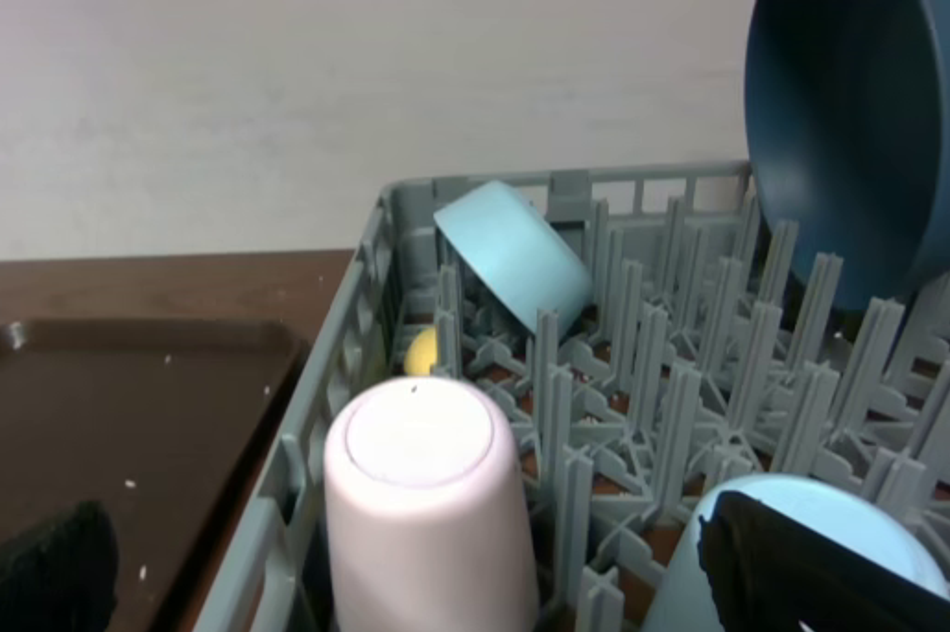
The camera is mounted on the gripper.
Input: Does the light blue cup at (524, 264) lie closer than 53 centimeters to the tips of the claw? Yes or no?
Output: yes
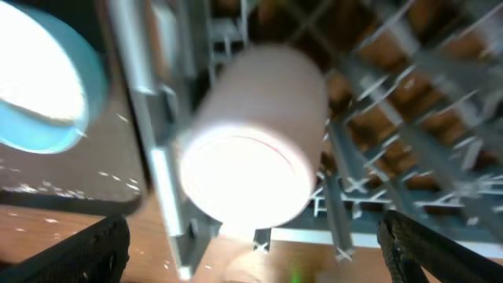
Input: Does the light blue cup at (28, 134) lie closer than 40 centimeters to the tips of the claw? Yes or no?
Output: yes
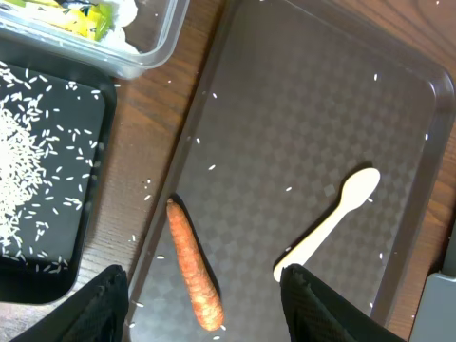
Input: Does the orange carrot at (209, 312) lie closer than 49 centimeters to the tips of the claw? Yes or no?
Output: yes
